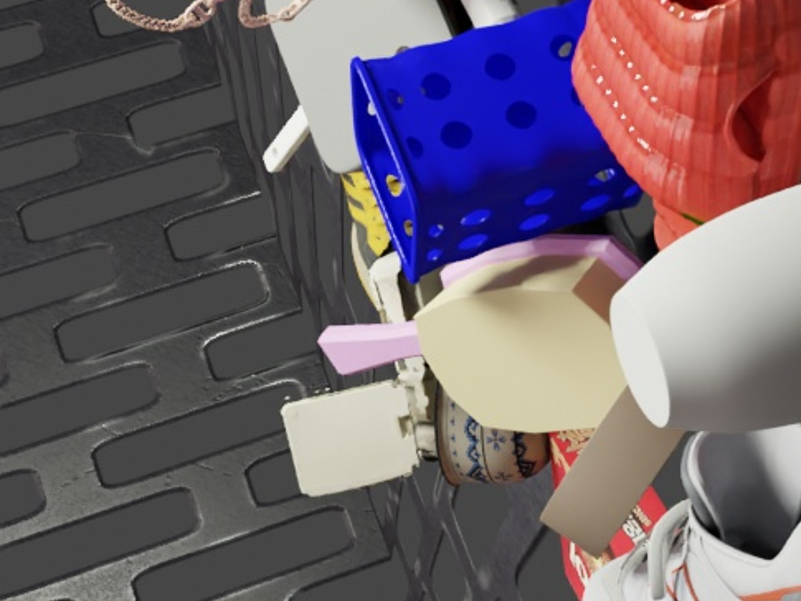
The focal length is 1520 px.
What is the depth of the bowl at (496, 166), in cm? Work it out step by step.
Edges: (369, 178), (587, 114)
True size ≈ 12.1 cm
Apparent size = √((587 − 369)² + (178 − 114)²) = 227 px
Distance from the camera = focal length × true size / apparent size = 1520 × 12.1 / 227 = 81.0 cm
